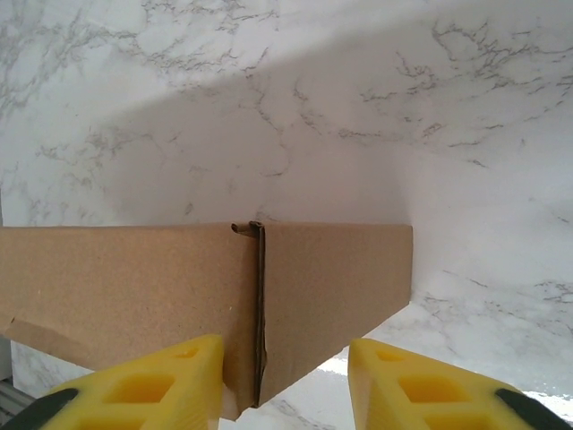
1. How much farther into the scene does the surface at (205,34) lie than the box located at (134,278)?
19.6 centimetres.
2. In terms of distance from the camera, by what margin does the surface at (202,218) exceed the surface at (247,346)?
23.4 centimetres.
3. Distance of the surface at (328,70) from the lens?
25.3 centimetres.
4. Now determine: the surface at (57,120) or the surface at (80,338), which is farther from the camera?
The surface at (57,120).
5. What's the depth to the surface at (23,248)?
17.1 centimetres.
